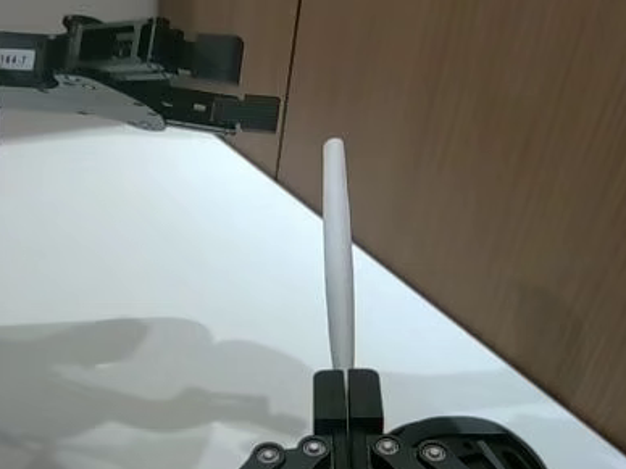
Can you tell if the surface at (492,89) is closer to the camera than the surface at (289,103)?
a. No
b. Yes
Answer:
b
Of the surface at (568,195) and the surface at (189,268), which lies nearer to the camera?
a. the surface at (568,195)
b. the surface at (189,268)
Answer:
a
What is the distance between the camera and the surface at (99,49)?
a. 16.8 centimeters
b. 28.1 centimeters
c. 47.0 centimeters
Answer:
b
